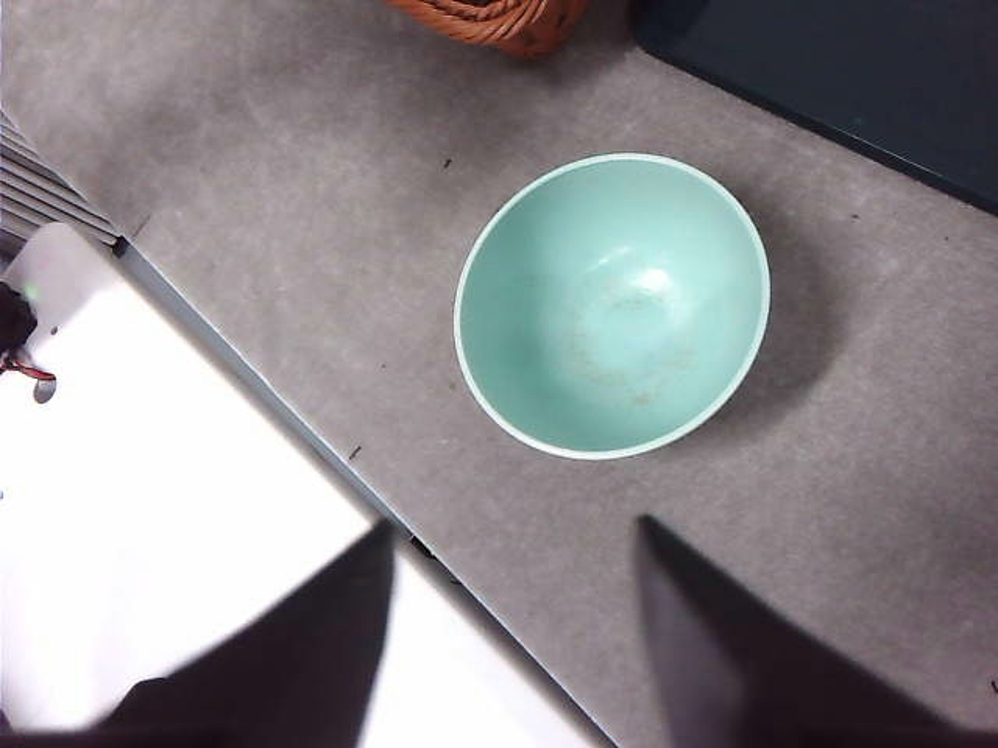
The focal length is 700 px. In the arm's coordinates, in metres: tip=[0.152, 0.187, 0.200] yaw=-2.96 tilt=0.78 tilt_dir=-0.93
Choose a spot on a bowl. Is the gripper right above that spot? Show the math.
Bowl: pixel (612, 303)
Spot straight below the gripper: (690, 576)
Offset right in the picture ≈ -0.025 m
Offset up in the picture ≈ 0.117 m
Picture right, in the arm's axes = (cos(yaw), sin(yaw)) = (cos(-2.96), sin(-2.96)) = (-0.984, -0.181)
Picture up, in the arm's axes = (-sin(yaw), cos(yaw)) = (0.181, -0.984)
Move = offset right × picture right + offset up × picture up = -0.025 × (-0.984, -0.181) + 0.117 × (0.181, -0.984) = (0.046, -0.111) m
Target = tip + move = (0.152, 0.187) + (0.046, -0.111) = (0.198, 0.076) m
Distance to move = √(0.046² + (-0.111)²) = 0.120 m
Lined up (within 0.02 m)? 0.120 ≥ 0.02, so no
